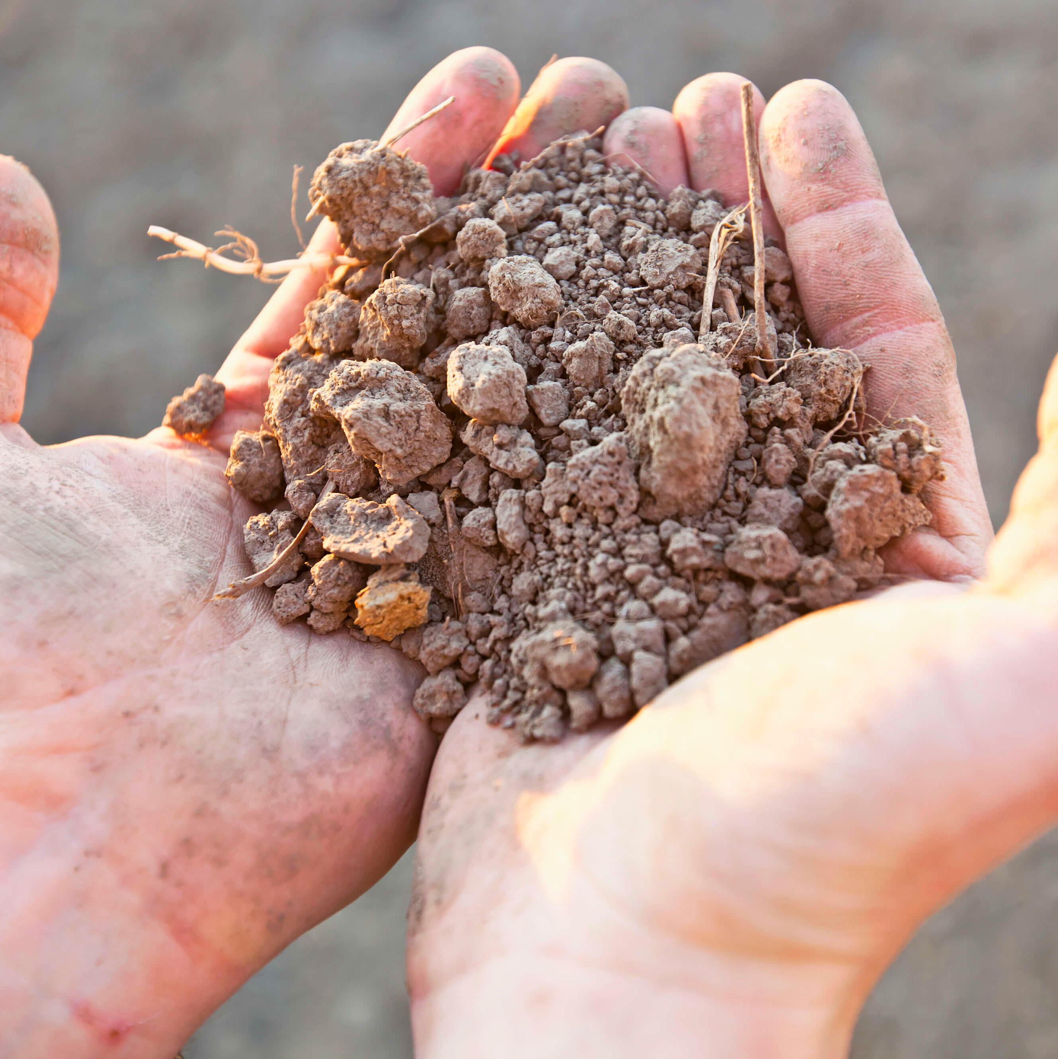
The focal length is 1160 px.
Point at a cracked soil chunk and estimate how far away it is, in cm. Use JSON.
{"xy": [683, 428], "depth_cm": 17.4}
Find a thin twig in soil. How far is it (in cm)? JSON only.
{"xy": [757, 227], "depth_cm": 19.4}
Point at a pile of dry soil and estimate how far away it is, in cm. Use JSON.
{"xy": [561, 443], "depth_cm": 19.0}
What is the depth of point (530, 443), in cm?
19.0
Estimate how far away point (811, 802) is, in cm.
14.6
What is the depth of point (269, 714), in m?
0.19
